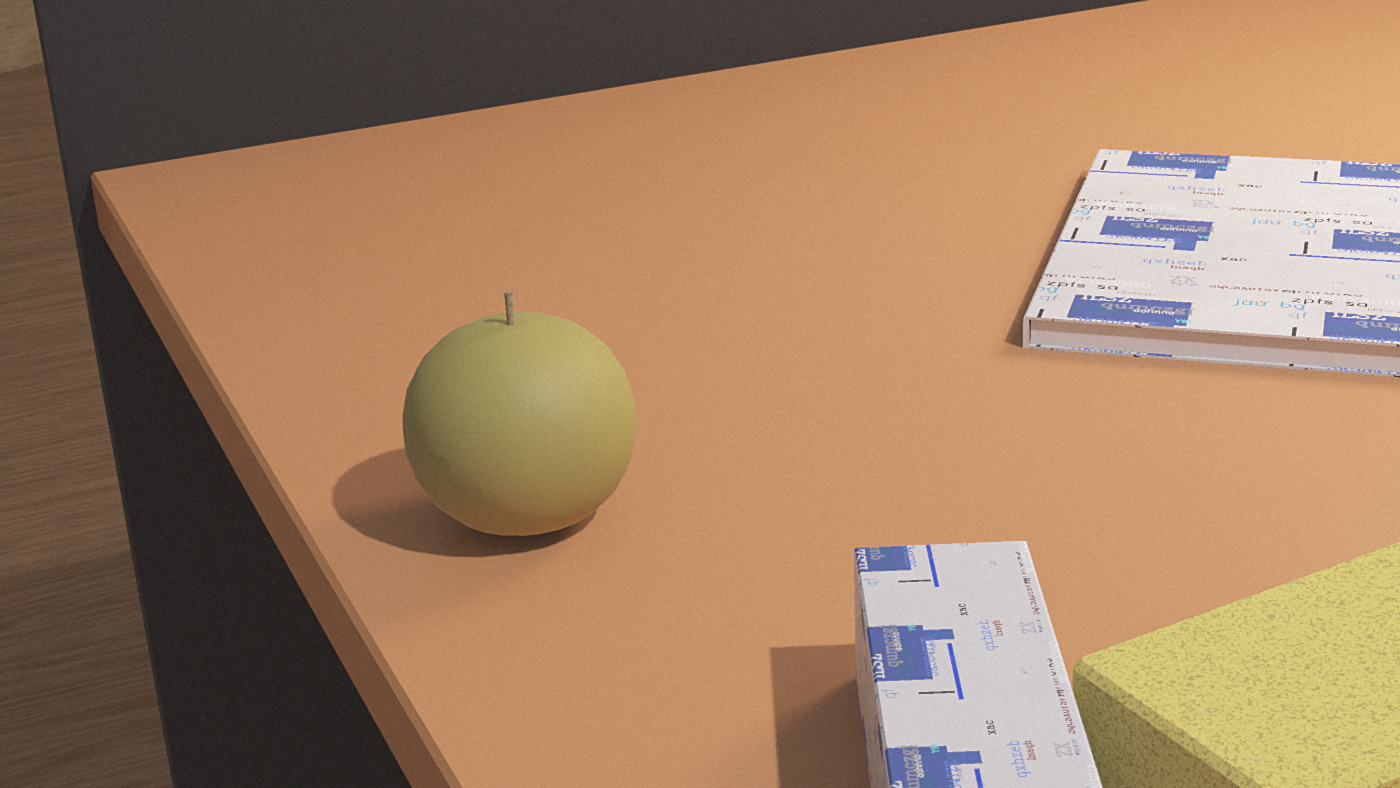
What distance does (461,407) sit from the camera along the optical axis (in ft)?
1.952

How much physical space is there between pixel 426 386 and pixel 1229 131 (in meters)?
0.501

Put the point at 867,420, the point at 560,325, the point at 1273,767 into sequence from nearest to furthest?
1. the point at 1273,767
2. the point at 560,325
3. the point at 867,420

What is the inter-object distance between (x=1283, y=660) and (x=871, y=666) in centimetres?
9.5

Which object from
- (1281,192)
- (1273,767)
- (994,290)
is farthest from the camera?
(1281,192)

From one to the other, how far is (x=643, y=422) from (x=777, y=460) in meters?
0.055

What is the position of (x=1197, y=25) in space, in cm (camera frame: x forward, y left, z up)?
(114.3, -27.4, 20.3)

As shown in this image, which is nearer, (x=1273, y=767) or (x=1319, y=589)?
(x=1273, y=767)

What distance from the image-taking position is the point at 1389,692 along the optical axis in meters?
0.463

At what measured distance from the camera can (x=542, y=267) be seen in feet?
2.761

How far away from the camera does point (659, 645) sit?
1.863 feet

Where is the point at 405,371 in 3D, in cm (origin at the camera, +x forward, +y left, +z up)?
(75.0, 10.7, 0.8)

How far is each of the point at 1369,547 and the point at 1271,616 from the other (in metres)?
0.120

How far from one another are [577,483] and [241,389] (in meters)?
0.191

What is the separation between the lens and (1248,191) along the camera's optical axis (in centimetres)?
85.0

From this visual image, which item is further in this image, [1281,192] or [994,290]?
[1281,192]

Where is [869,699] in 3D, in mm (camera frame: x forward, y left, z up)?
(492, -40, -73)

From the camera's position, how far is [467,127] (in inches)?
40.43

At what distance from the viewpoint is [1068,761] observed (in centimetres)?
44.1

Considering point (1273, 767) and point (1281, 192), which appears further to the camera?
point (1281, 192)

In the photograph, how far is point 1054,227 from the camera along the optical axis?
858 millimetres

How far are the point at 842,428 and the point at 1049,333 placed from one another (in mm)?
99

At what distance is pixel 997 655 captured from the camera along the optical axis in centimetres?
48.1
